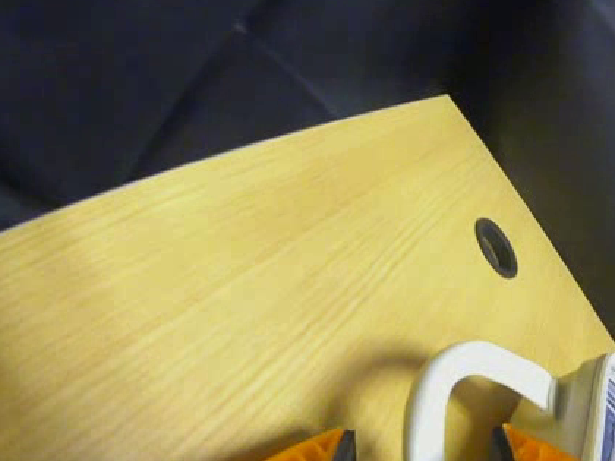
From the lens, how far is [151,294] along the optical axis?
122 millimetres

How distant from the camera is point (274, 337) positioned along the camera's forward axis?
144mm

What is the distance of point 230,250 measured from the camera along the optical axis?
0.15 meters

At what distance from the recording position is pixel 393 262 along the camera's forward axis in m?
0.21

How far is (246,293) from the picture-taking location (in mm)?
145

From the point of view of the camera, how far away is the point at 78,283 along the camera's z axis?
0.11 m

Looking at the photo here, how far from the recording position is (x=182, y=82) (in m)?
0.48

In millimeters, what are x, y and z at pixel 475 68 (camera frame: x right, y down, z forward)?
(147, -174, 385)

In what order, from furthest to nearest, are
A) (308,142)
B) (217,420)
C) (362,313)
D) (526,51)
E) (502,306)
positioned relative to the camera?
(526,51) → (502,306) → (308,142) → (362,313) → (217,420)

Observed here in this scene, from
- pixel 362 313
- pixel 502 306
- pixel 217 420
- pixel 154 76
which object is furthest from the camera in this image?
pixel 154 76

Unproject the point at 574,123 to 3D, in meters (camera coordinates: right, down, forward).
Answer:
(0.231, -0.111, 0.350)

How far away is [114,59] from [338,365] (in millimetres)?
442

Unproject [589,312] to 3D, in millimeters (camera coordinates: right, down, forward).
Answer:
(274, 95, 390)

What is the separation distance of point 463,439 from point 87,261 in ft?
0.56

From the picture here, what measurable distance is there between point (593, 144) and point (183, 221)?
14.35 inches

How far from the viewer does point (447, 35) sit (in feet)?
1.26

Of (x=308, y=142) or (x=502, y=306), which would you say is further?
(x=502, y=306)

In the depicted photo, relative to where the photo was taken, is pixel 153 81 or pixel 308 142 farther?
pixel 153 81

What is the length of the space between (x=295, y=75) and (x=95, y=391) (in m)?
0.43

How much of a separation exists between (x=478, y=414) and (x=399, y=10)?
39.1 cm

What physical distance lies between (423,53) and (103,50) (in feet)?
1.09

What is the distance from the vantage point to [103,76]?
0.45 m

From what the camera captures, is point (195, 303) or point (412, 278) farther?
point (412, 278)
